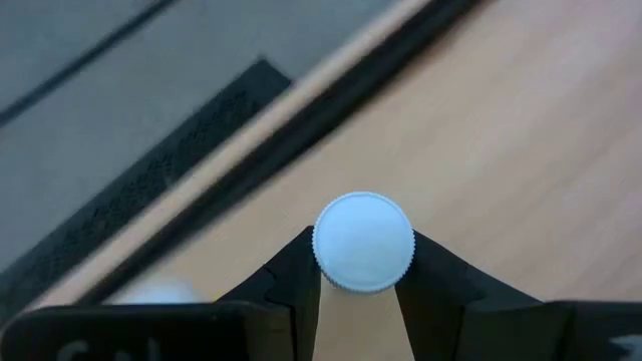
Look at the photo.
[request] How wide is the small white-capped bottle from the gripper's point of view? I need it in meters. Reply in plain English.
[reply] The span of the small white-capped bottle from edge to edge is 0.026 m.
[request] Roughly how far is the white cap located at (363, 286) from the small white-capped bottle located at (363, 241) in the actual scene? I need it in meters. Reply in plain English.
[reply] From the white cap to the small white-capped bottle it is 0.011 m.
